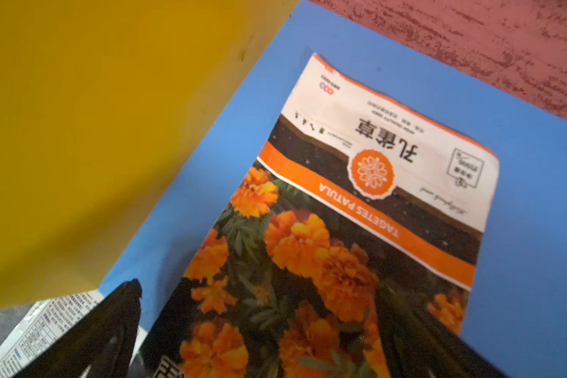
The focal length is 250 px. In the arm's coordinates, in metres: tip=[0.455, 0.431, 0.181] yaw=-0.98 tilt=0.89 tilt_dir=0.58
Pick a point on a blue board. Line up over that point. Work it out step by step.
Blue board: pixel (539, 311)
Spot straight below the gripper: (254, 294)
Error right in the image ≈ 0.124 m
Error up in the image ≈ -0.006 m
Image right, in the arm's axes = (cos(yaw), sin(yaw)) = (cos(-0.98), sin(-0.98)) = (0.557, -0.830)
Image up, in the arm's axes = (-sin(yaw), cos(yaw)) = (0.830, 0.557)
Move = error right × image right + error up × image up = 0.124 × (0.557, -0.830) + (-0.006) × (0.830, 0.557) = (0.064, -0.106) m
Target = tip + move = (0.455, 0.431) + (0.064, -0.106) = (0.519, 0.325) m
Length of the move = √(0.064² + (-0.106)²) = 0.124 m
Already lined up (within 0.02 m)? 0.124 ≥ 0.02, so no
